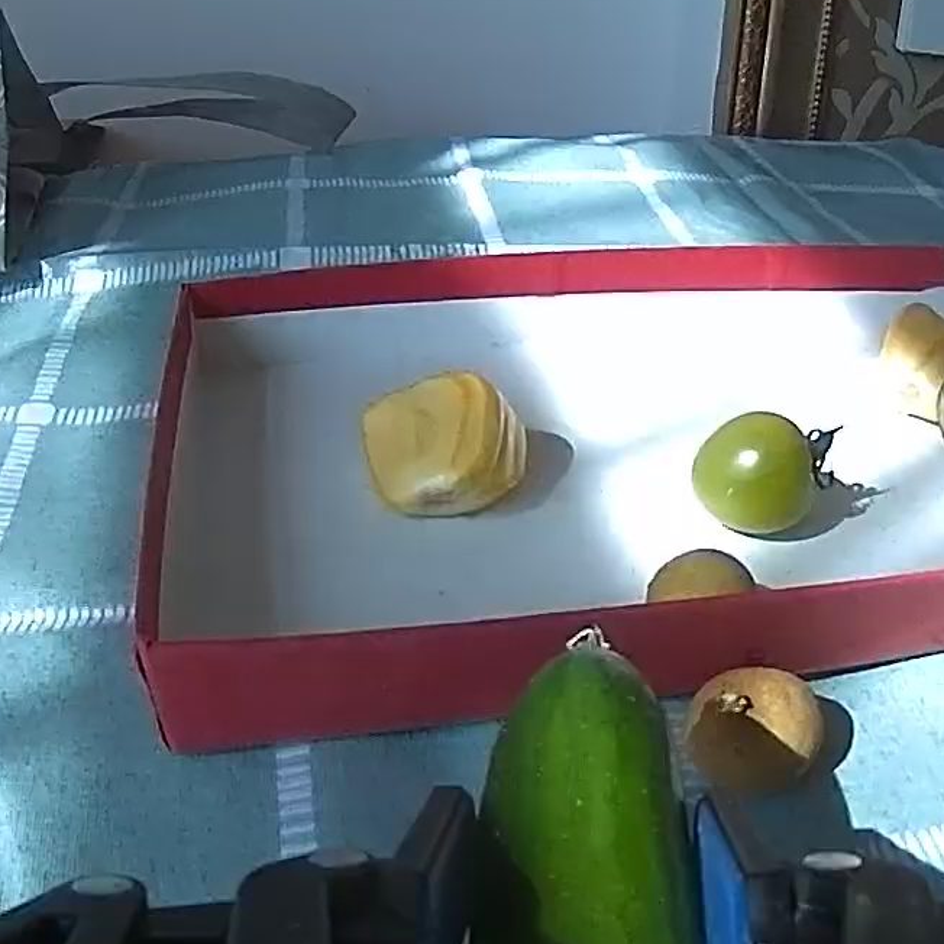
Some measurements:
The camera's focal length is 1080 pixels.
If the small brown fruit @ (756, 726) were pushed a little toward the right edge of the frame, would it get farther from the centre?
yes
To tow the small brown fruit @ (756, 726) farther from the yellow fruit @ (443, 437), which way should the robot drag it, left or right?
right
